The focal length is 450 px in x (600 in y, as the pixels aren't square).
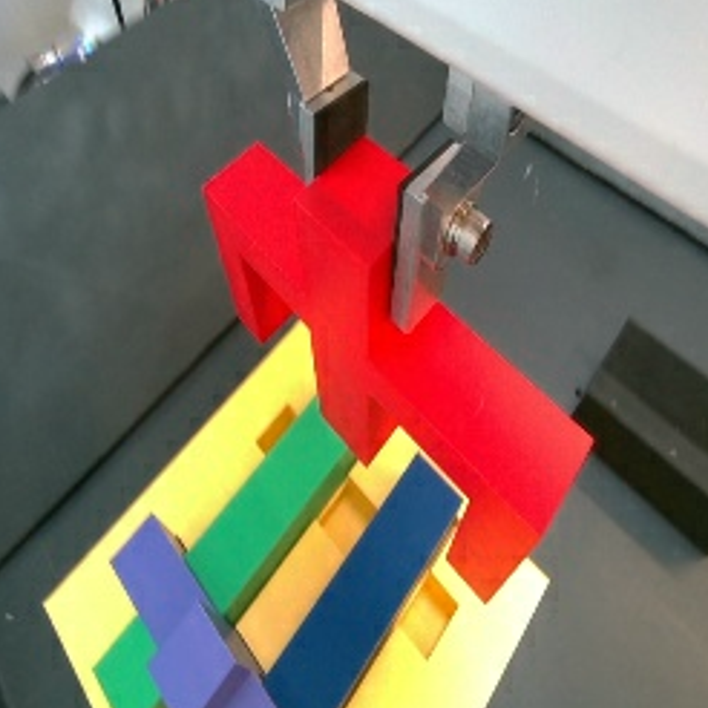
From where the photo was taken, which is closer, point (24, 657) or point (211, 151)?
point (24, 657)

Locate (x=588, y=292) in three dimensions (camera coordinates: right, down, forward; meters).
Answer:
(0.231, -0.046, 0.448)

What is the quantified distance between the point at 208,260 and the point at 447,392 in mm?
321

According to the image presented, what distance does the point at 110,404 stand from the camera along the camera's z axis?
377 mm

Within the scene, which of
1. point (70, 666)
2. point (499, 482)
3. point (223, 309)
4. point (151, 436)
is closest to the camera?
point (499, 482)

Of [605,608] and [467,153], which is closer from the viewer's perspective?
[467,153]

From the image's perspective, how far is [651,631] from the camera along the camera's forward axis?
322mm

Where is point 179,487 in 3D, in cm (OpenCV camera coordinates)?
(-12.3, 7.1, 31.5)

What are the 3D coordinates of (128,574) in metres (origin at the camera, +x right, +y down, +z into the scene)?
(-0.128, 0.093, 0.250)

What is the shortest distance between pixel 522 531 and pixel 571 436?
2.8 centimetres

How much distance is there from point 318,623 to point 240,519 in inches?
2.64

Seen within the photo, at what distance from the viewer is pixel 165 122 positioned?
387 millimetres

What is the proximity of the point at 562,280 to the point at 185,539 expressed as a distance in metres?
0.387

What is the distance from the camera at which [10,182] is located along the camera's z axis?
331mm

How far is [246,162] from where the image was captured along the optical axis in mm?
198

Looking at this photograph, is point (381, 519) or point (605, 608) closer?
point (381, 519)

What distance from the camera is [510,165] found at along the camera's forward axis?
1.727 ft

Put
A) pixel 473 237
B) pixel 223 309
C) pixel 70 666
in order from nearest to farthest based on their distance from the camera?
pixel 473 237 < pixel 70 666 < pixel 223 309

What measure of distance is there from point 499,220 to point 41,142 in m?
0.428

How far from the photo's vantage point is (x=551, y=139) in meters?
0.533

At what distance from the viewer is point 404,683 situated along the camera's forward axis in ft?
0.866

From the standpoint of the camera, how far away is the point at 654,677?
1.016ft
